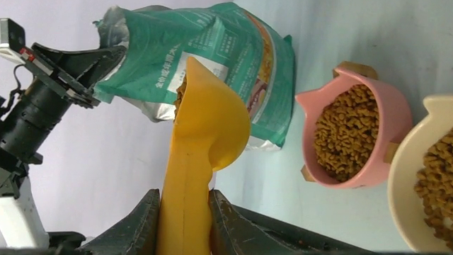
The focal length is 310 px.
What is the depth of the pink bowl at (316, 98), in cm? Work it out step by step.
True span: about 12.4 cm
Edges: (303, 133), (411, 119)
Apparent span = sqrt((411 - 303)^2 + (133 - 119)^2) = 109 px
Depth = focal length * true span / apparent span = 310 * 12.4 / 109 = 35.3 cm
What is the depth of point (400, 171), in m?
0.260
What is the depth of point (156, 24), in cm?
29.4
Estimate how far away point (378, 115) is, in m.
0.301
